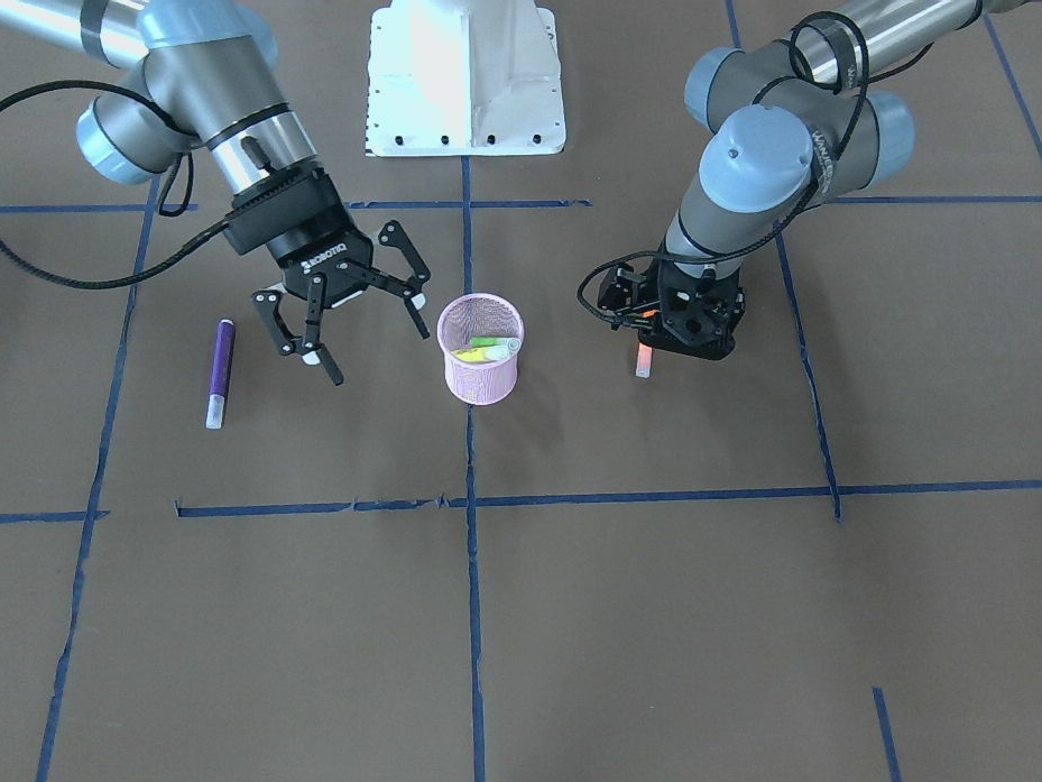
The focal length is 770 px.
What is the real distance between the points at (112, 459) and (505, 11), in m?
0.693
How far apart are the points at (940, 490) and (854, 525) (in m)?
0.113
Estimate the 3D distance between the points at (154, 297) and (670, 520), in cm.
65.5
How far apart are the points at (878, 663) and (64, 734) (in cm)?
79.3
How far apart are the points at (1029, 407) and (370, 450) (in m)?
0.772
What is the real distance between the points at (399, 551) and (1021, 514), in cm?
68.1
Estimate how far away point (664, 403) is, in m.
0.893
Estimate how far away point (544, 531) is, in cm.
82.5
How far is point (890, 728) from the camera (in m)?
0.756
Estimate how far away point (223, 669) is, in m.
0.755
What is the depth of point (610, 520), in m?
0.836
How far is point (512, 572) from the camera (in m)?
0.806
